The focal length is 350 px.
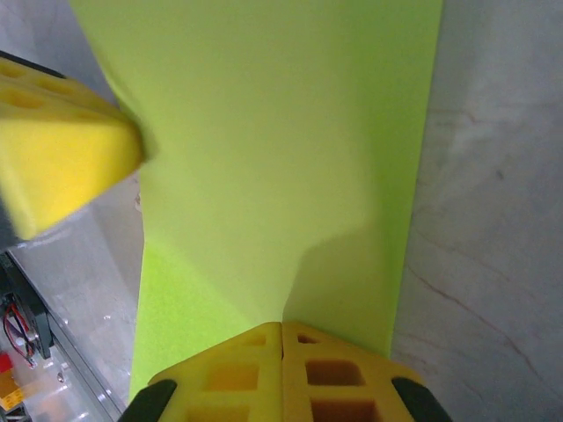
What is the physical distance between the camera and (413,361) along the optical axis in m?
0.069

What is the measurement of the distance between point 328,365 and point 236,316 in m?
0.040

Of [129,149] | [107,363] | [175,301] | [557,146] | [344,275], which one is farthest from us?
[107,363]

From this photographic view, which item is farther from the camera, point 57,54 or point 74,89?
point 57,54

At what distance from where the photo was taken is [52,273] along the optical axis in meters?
0.256

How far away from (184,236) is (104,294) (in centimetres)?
10.8

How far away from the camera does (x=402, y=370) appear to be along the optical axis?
2.56 inches

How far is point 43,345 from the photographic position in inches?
12.87

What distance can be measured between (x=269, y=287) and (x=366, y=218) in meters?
0.036

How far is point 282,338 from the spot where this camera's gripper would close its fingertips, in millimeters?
14

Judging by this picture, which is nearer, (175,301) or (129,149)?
(129,149)

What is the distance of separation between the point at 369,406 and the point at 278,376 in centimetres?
1.7

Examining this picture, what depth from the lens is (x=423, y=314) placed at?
0.064 meters

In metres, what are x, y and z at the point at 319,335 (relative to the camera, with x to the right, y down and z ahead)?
(0.010, 0.029, 0.080)

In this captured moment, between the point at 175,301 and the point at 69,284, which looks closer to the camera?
the point at 175,301

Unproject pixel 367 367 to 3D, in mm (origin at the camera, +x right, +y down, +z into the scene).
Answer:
(17, 30, 67)

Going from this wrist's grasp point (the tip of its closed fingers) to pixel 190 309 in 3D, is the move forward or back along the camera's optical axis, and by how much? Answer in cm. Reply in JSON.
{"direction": "forward", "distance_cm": 2.6}

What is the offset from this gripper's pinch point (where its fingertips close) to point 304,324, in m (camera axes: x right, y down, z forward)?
(0.005, -0.006, -0.005)

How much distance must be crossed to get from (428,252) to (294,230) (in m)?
0.029

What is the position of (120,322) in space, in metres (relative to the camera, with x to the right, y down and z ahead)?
(-0.084, 0.059, 0.183)

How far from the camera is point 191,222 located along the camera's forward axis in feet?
0.344

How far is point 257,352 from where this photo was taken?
73mm

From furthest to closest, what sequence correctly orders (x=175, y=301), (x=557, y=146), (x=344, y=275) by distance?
(x=175, y=301) > (x=344, y=275) > (x=557, y=146)

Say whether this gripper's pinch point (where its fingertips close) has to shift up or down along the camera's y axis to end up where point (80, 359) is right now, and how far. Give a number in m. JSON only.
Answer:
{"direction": "down", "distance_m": 0.082}

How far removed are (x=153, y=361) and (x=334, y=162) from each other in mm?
132

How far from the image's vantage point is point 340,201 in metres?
0.069

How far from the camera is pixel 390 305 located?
0.069m
